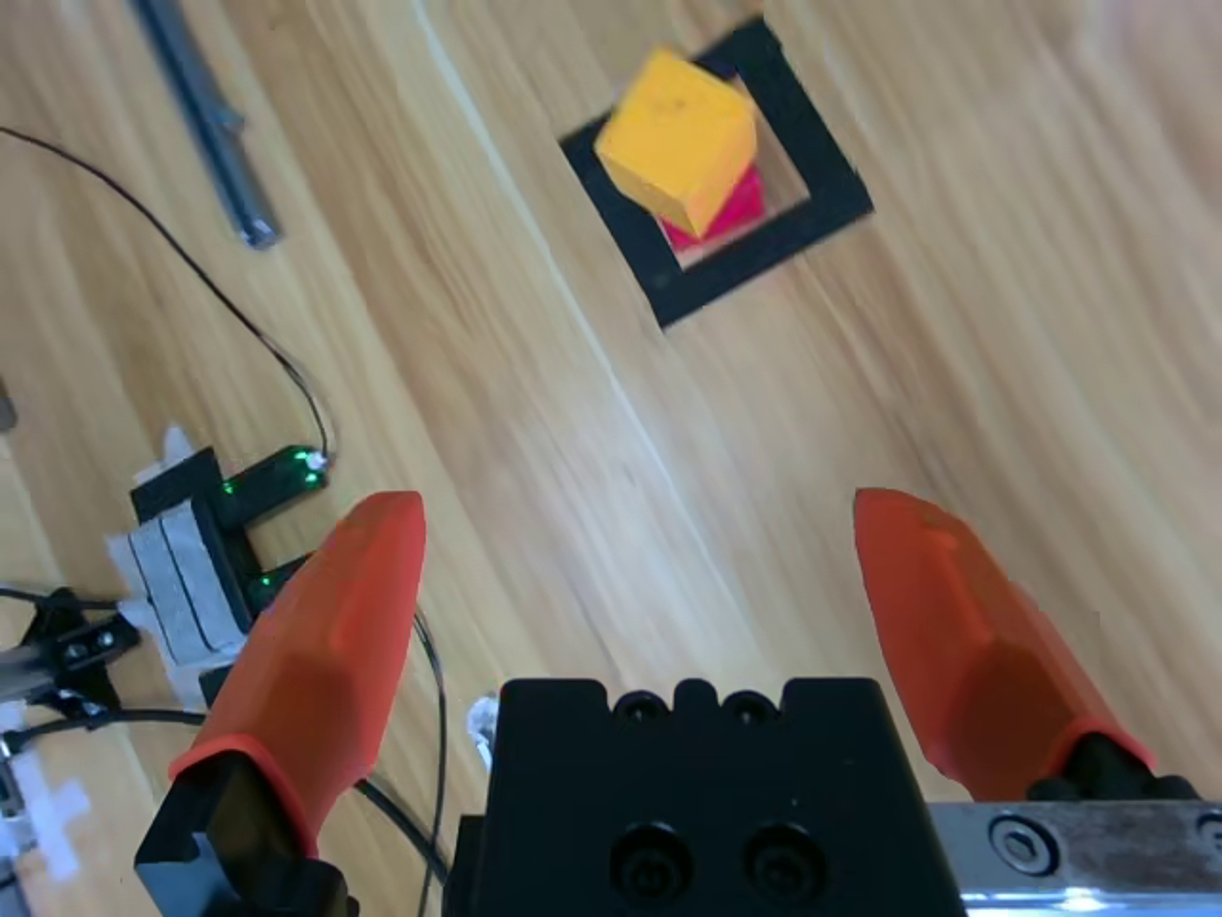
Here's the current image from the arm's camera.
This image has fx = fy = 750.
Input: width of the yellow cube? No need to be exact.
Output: 5 cm
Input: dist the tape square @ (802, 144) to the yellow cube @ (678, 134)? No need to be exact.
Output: 9 cm
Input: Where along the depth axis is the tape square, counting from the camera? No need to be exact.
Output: 32 cm
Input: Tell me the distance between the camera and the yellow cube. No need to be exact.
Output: 25 cm
